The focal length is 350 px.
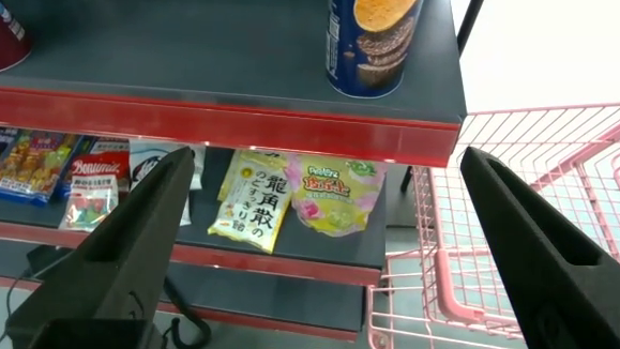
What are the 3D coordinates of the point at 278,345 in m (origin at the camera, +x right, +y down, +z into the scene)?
(-0.093, 0.503, 1.029)

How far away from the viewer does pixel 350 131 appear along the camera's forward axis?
28.5cm

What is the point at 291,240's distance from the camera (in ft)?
2.193

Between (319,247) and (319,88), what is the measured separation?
0.428 m

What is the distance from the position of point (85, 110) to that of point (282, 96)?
7.19 inches

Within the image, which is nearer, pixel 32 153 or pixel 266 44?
pixel 266 44

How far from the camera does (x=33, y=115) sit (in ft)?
1.043

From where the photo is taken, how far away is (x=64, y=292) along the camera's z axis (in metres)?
0.067

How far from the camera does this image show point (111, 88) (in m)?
0.299

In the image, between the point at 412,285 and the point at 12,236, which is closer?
the point at 12,236

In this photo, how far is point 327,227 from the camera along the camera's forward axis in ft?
2.132

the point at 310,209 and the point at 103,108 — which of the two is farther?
the point at 310,209

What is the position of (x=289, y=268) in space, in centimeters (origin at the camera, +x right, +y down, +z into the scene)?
(-4.0, 17.9, 67.1)

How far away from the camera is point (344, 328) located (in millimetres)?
967

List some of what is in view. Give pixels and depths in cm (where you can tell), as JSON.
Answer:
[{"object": "shelf", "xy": [203, 38], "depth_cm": 33.5}, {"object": "pink cart", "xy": [557, 109]}]

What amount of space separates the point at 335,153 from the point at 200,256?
0.484 metres

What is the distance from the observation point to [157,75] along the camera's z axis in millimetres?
305

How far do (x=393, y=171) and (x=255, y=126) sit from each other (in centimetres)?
106.6
